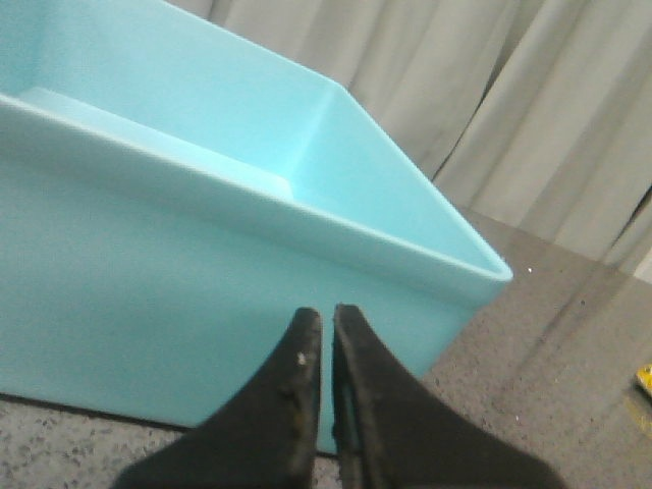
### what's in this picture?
a light blue open container sits on a speckled surface with a pale curtain behind it, dark gripper fingers in front and a bit of something yellow at the right edge.

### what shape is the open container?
rectangular with sloped sides

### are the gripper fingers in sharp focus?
no, they're blurry

### Robot, how far forward along the gripper's pointing direction is the blue box located at <306, 193> from your fingertips? Give it in centimetres.
29.8 cm

